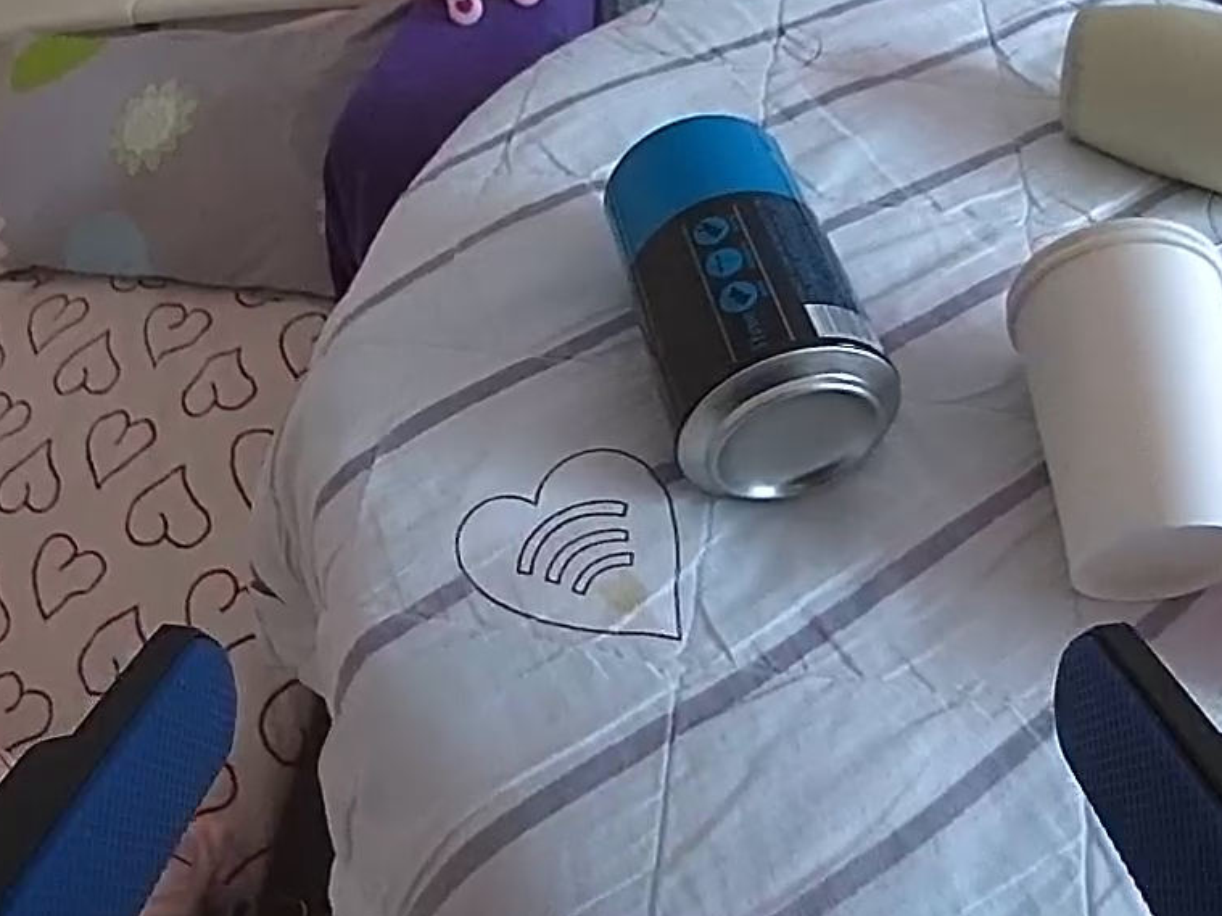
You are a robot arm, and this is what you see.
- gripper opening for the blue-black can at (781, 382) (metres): 0.06
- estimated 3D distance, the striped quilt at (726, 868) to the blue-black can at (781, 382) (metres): 0.13
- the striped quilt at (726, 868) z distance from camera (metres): 0.22
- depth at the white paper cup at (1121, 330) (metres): 0.25
